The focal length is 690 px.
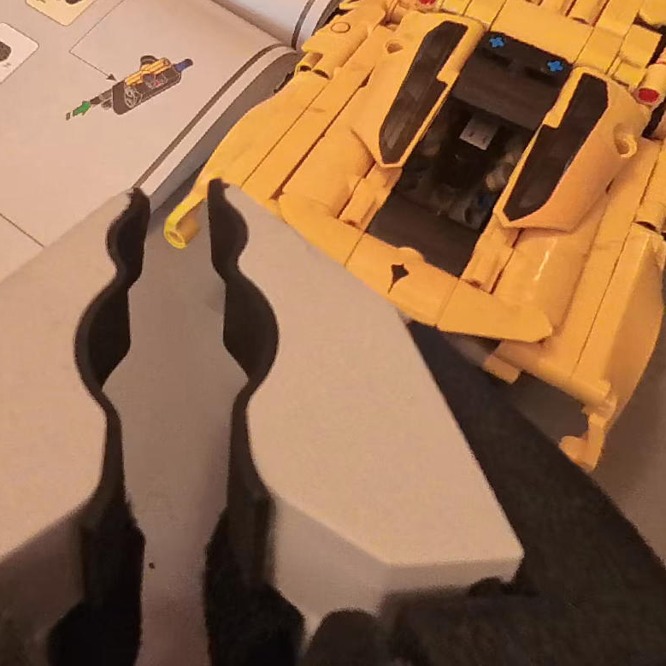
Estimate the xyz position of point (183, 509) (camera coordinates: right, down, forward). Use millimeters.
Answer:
(-40, 45, 181)

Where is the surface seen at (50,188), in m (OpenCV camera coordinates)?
(-0.091, -0.047, 0.207)

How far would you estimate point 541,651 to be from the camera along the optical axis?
0.067 metres

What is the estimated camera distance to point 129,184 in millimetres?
211

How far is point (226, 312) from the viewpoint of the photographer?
0.112 m

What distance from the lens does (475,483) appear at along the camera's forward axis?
0.080m

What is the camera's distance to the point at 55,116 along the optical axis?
0.709 ft

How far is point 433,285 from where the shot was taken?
0.165 meters

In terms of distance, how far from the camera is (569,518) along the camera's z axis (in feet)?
0.258

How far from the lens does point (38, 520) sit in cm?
6.7

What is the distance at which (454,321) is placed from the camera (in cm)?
16.4
